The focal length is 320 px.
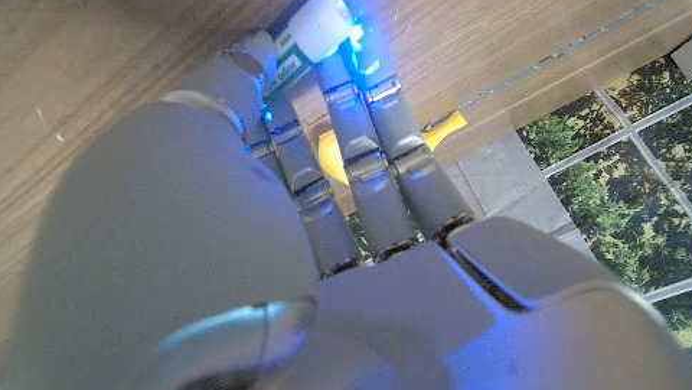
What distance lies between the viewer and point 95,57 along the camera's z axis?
89 millimetres

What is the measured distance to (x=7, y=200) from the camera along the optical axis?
0.413ft

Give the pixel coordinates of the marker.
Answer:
(315, 25)

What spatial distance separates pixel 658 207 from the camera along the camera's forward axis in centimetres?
48.3

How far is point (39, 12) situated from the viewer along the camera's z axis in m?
0.073

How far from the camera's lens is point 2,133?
9.9cm

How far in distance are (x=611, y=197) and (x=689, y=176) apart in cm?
9.4

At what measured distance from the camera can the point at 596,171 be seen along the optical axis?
1.708 ft

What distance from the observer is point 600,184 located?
51.5cm

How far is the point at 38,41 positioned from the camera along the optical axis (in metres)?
0.079

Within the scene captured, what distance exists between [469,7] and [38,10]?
150mm

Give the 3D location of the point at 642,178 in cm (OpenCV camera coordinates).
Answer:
(44.1, -2.4, 49.6)

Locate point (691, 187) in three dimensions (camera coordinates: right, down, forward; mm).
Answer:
(488, -11, 474)
